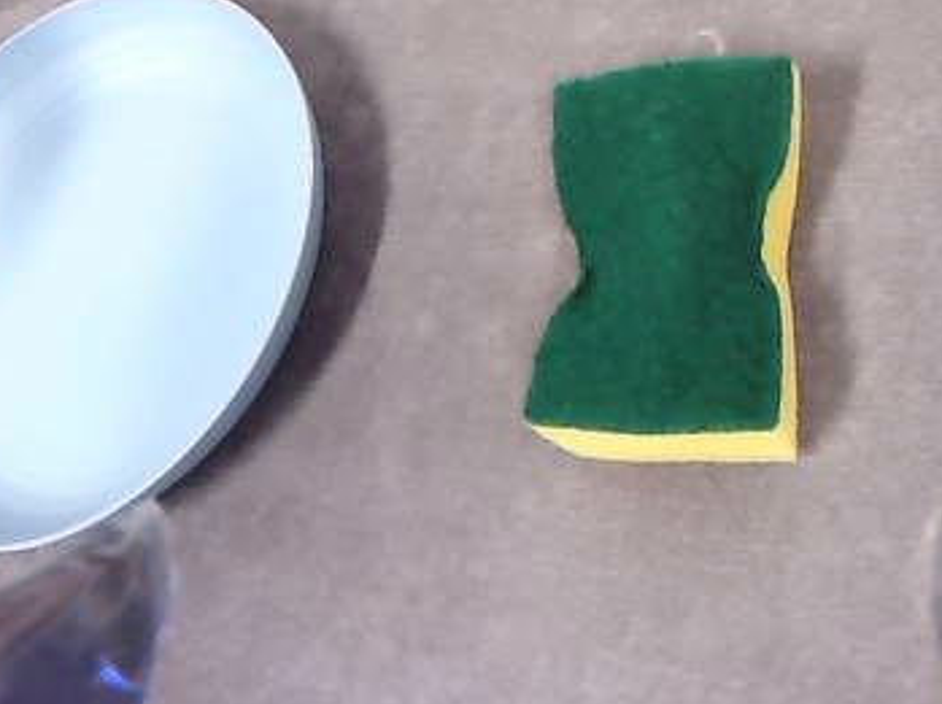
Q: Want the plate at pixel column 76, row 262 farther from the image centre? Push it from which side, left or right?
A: right
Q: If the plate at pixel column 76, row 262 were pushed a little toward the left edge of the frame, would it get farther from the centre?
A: yes
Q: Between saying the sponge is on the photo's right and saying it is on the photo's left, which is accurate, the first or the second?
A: the first
